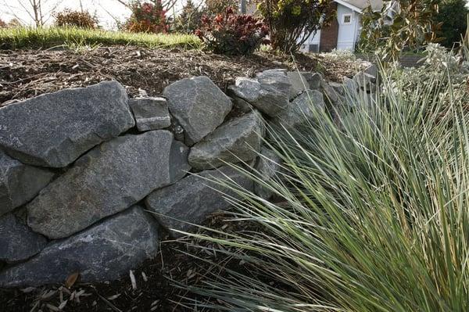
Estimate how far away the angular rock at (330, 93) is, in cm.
284.4
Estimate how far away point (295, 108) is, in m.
2.334
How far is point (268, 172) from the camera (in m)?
2.078
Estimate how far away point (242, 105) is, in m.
2.041
